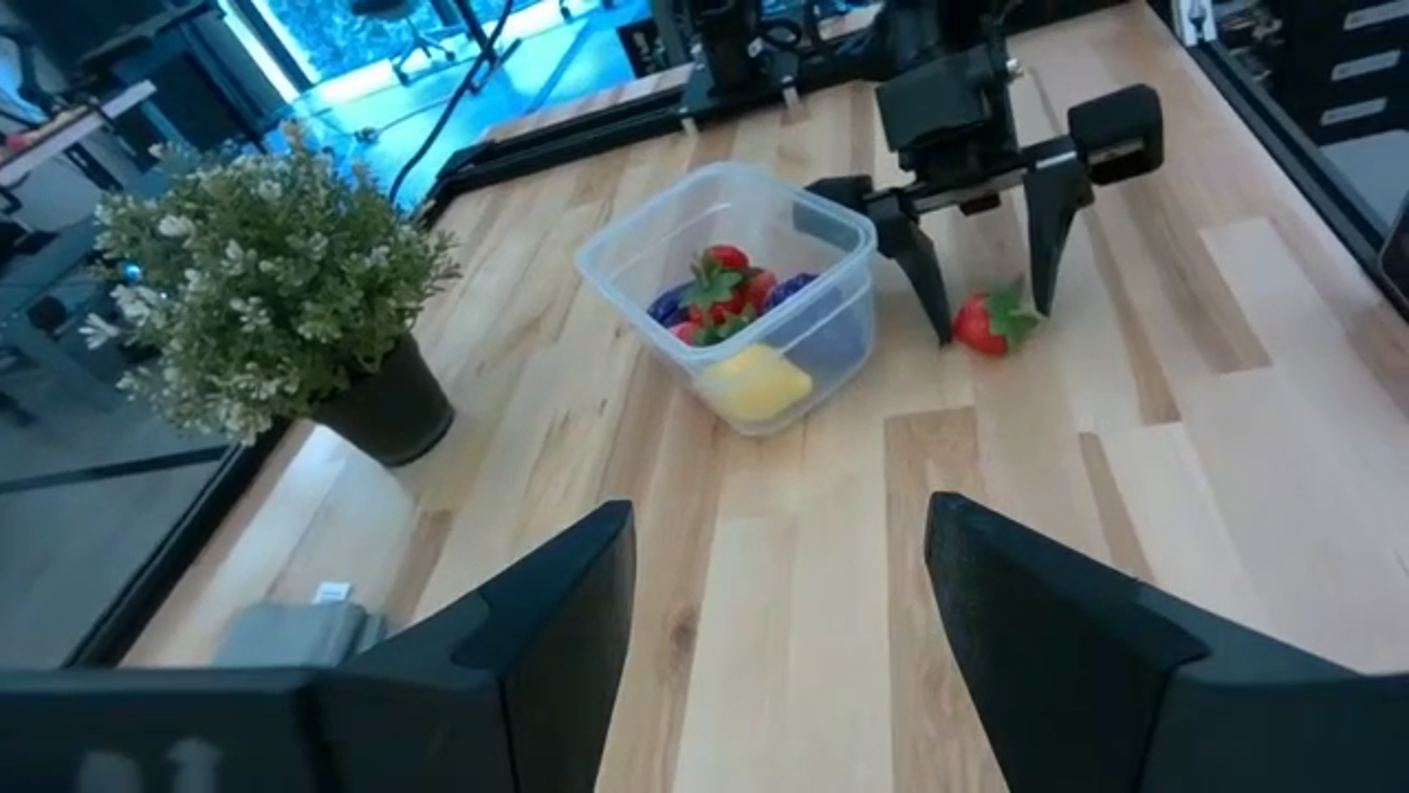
Guess how far the strawberry near x=996, y=322 is from the lens. Reply in plain English. About 374 millimeters from the camera.
The strawberry near x=996, y=322 and the box near x=765, y=375: distance? Reply in plain English. ~127 millimeters
Looking at the strawberry near x=996, y=322, how wide is it? Reply in plain English. My estimate is 34 millimeters.
